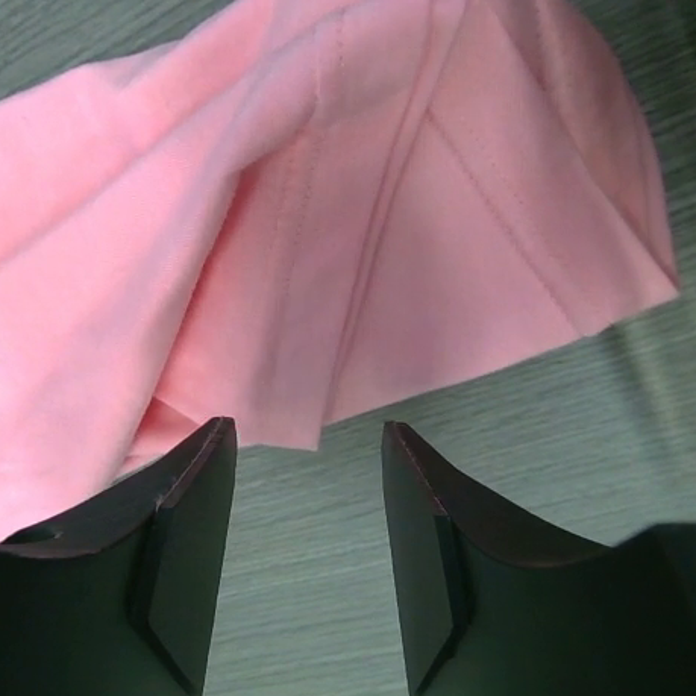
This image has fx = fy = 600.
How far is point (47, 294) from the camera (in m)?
0.184
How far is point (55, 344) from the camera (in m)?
0.187
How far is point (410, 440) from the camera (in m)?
0.126
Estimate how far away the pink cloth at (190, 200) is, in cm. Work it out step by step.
True span: about 12.2 cm
Edges: (132, 57), (290, 446)
Apparent span = sqrt((290 - 132)^2 + (446 - 57)^2) = 420 px
Distance = focal length * true span / apparent span = 600 * 12.2 / 420 = 17.4 cm
